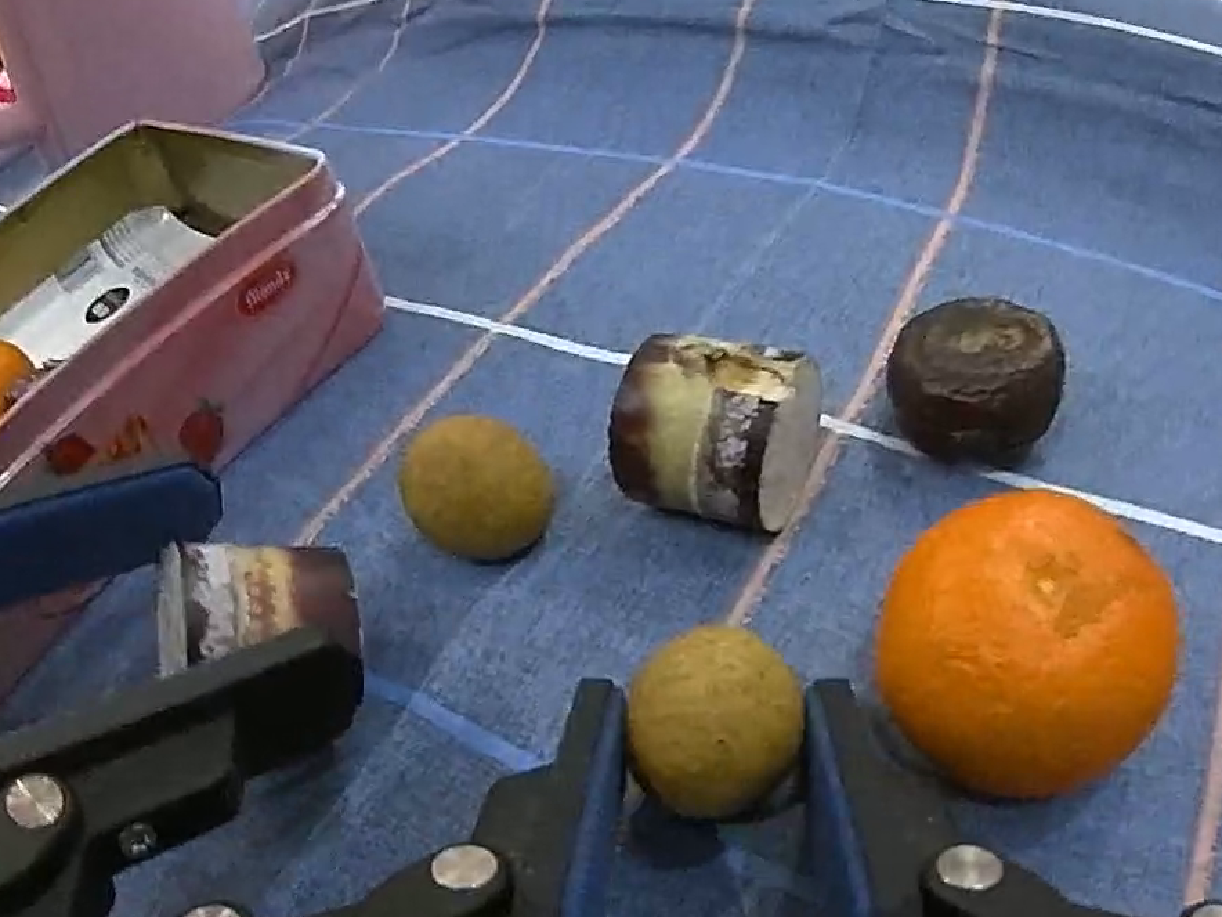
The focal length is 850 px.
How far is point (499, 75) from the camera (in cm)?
30.8
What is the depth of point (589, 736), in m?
0.104
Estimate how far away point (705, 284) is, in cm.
21.1
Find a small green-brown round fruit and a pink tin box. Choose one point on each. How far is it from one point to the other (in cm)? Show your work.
Small green-brown round fruit: at (713, 704), depth ~ 11.0 cm
Pink tin box: at (230, 235), depth ~ 16.2 cm
Difference in the image plane ~ 13.6 cm
Depth difference = 16.2 - 11.0 = 5.2 cm
Total distance = sqrt(difference in the image plane**2 + depth difference**2) = sqrt(13.6**2 + 5.2**2) = 14.6 cm
